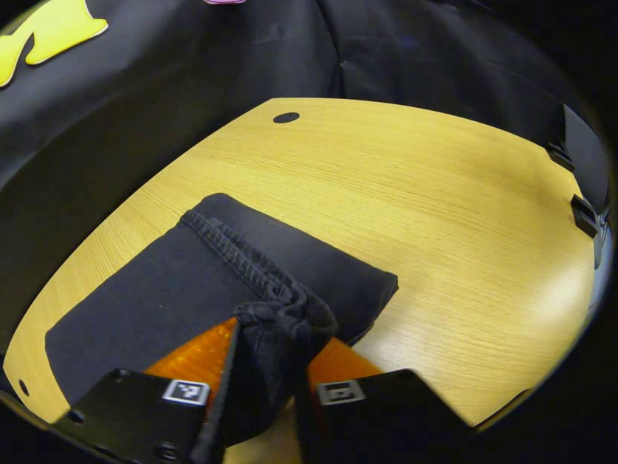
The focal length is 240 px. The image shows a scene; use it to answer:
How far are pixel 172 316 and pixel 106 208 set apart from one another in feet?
0.915

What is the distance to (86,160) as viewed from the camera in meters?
0.215

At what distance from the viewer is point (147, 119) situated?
275 millimetres

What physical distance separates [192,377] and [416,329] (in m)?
0.141

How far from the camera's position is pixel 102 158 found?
23.8 centimetres

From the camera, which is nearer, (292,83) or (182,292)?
(182,292)

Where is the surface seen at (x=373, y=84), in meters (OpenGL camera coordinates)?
(0.216, 0.495, -0.566)

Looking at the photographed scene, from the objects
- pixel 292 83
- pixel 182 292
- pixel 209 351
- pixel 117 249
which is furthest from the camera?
pixel 292 83

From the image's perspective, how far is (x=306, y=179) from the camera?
257 millimetres

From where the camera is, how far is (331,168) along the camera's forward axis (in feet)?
0.872

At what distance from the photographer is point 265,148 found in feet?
1.044

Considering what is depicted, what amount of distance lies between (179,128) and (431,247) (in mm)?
431

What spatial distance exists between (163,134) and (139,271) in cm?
28.5

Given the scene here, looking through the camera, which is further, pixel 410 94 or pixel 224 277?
pixel 410 94

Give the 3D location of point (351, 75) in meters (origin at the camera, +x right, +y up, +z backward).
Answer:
(0.154, 0.538, -0.573)

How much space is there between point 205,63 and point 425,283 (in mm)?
506

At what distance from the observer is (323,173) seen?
261 mm

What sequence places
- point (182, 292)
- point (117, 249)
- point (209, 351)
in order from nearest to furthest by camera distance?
point (209, 351) < point (182, 292) < point (117, 249)

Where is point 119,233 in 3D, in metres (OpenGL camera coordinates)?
(-0.249, -0.003, -0.241)

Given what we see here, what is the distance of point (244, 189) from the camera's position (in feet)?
0.853

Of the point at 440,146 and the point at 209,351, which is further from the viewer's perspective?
the point at 440,146

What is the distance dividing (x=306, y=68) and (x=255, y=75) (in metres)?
0.185

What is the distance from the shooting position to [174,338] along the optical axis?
14.0 centimetres
